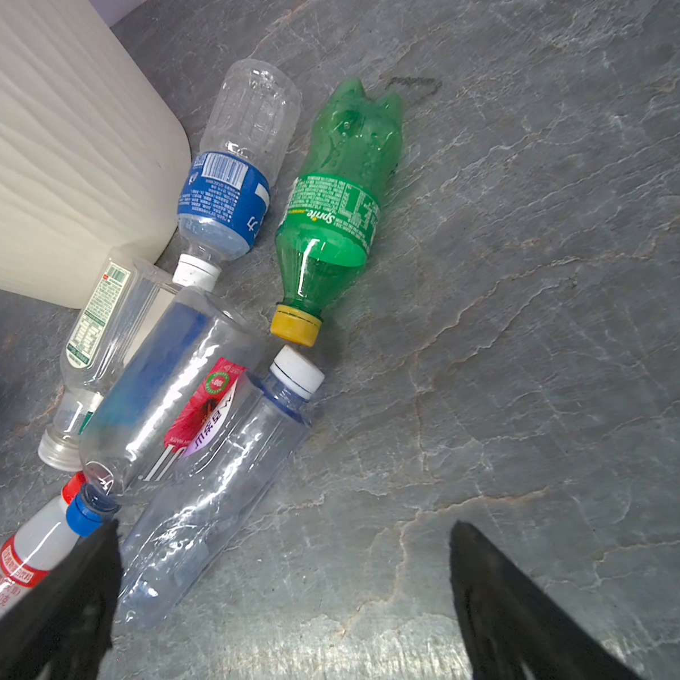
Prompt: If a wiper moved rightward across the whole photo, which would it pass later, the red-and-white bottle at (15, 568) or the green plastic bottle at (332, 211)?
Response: the green plastic bottle

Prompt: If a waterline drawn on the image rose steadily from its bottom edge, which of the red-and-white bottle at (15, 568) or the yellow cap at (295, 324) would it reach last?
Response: the yellow cap

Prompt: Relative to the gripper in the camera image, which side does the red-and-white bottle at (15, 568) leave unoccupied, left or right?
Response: right

